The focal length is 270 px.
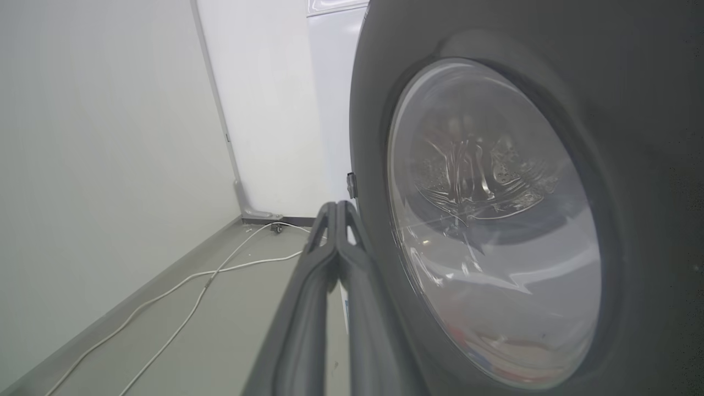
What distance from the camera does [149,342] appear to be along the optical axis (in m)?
0.763

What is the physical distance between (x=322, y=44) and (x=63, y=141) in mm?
761

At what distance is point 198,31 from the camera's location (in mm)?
1056

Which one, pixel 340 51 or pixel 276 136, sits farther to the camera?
pixel 276 136

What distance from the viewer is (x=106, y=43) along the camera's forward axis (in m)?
0.754

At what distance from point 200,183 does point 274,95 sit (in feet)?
1.568

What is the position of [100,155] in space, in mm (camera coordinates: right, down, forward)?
(-731, -105, 762)

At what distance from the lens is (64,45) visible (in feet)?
2.161

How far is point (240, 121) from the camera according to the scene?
1.197 meters

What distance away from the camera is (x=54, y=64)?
0.642m

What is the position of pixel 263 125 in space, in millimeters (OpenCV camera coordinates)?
(-376, -287, 1173)

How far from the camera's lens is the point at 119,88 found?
798mm

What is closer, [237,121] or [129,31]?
[129,31]

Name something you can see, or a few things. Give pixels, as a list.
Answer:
- door (495, 219)

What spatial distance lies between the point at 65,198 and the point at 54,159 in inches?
4.17

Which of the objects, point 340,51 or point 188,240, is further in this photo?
point 188,240

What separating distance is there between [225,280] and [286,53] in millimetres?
891

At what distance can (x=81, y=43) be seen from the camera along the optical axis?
2.277 feet
